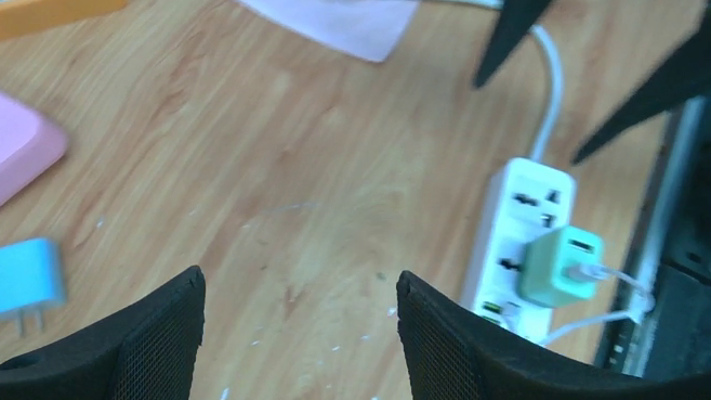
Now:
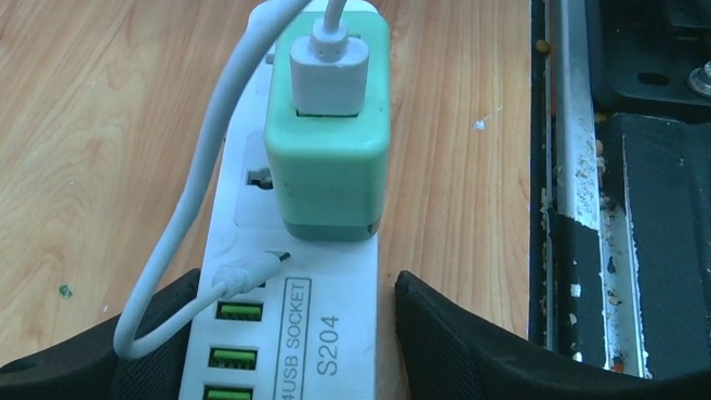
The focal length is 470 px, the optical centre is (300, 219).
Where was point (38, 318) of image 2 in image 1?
[367, 286]
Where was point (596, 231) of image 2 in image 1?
[637, 324]
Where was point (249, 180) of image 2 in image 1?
[500, 262]
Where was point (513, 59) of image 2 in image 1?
[626, 216]
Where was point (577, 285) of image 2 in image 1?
[619, 347]
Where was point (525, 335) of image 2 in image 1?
[590, 361]
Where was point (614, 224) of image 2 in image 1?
[646, 324]
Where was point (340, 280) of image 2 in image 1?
[534, 322]
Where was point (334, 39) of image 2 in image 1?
[599, 270]
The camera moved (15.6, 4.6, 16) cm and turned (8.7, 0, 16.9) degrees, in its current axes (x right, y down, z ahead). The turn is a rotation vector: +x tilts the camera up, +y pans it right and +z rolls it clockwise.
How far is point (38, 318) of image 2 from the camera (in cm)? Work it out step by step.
In image 1: (367, 286)
Lens distortion: small
Without the rotation = (367, 286) rotated by (-8.7, 0, -16.9) degrees = (397, 336)
Shift in x = 397 − 38 = 359 px
Pixels from centre = 397 − 300 = 97 px
Depth = (focal length × move right − pixels from centre × move ahead) / shift = (470 × 15.6 − 97 × 16) / 359 = (7332 − 1552) / 359 = 5780 / 359 = 16.1 cm
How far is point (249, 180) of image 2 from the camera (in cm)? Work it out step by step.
In image 1: (500, 262)
Lens distortion: small
Without the rotation = (500, 262) rotated by (-8.7, 0, -16.9) degrees = (518, 273)
Shift in x = 518 − 249 = 269 px
Pixels from centre = 518 − 300 = 218 px
Depth = (focal length × move right − pixels from centre × move ahead) / shift = (470 × 15.6 − 218 × 16) / 269 = (7332 − 3488) / 269 = 3844 / 269 = 14.3 cm
